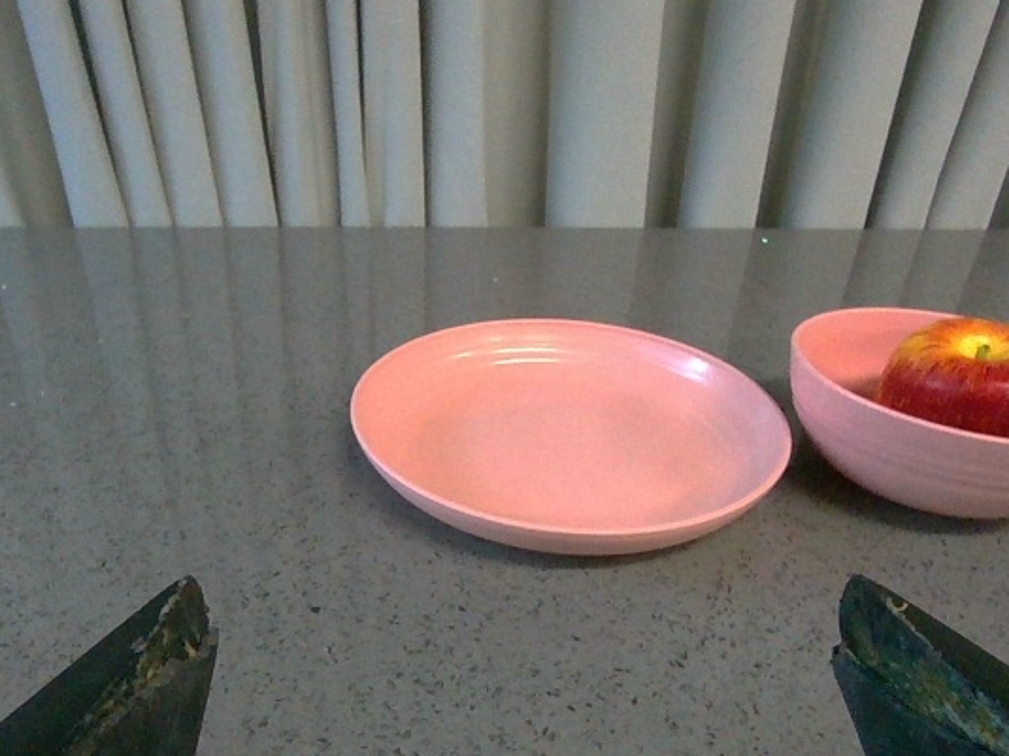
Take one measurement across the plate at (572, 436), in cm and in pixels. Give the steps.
True size: about 18.2 cm
Edges: (357, 437), (791, 437)
Apparent size = 791 - 357 = 434 px
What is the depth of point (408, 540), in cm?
29.7
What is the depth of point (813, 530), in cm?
30.6
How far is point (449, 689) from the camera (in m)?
0.233
